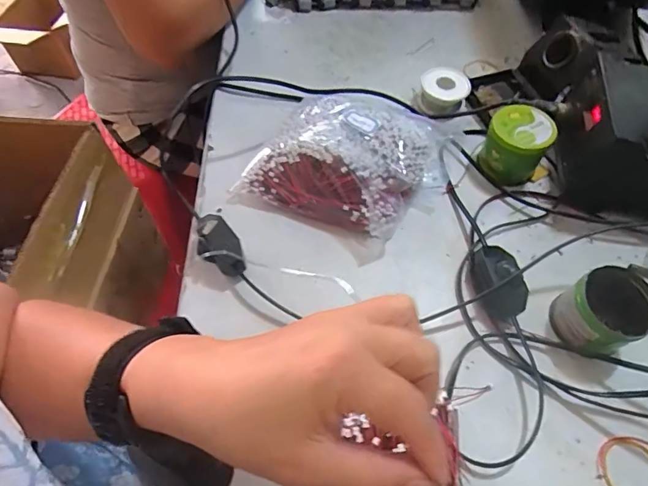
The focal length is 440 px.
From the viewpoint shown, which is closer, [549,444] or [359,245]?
[549,444]

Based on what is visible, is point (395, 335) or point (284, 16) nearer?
point (395, 335)

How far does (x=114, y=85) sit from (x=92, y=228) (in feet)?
0.841

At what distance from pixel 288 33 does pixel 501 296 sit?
41.4 cm

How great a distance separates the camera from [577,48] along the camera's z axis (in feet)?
1.460

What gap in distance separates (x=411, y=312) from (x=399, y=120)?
0.863 ft

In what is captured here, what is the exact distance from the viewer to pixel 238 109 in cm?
48.9

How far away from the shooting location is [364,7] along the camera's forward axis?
0.591 metres

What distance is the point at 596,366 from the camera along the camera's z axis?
0.350 metres

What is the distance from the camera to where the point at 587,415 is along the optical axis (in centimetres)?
33.6

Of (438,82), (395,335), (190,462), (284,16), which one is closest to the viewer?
(395,335)

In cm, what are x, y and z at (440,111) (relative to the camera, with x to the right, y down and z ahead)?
(12.7, -14.3, 48.2)

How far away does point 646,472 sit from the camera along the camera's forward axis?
312 mm

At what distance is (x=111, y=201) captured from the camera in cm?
53.0

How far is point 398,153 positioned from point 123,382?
0.289 m

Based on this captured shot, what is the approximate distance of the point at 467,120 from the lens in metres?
0.479

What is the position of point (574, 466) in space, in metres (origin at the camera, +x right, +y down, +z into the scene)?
(0.177, 0.158, 0.314)

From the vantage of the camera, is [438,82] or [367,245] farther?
[438,82]

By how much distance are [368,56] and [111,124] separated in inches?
16.87

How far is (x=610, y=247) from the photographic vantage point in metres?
0.409

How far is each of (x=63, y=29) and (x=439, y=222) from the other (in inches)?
60.40

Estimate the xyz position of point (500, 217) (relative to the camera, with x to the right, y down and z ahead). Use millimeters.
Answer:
(167, -24, 422)

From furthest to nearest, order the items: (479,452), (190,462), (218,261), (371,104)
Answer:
(371,104), (218,261), (479,452), (190,462)
